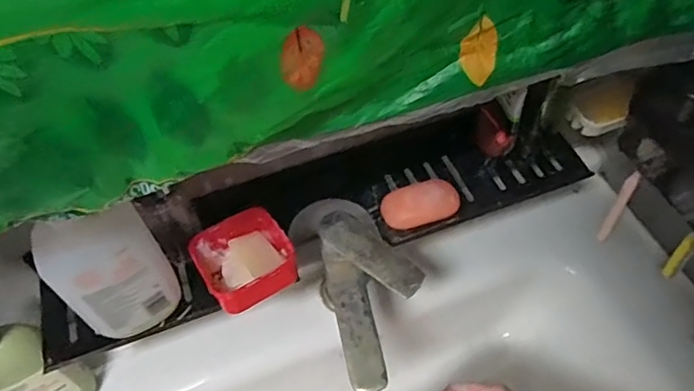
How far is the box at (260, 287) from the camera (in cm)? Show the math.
Endpoints: (203, 280), (287, 235)
Real span ~ 9.6 cm
Span in the image = sqrt((287 - 203)**2 + (280 - 235)**2) = 95 px
Focal length ~ 540 px
Distance from the camera = focal length * real span / span in the image = 540 * 9.6 / 95 = 54.6 cm
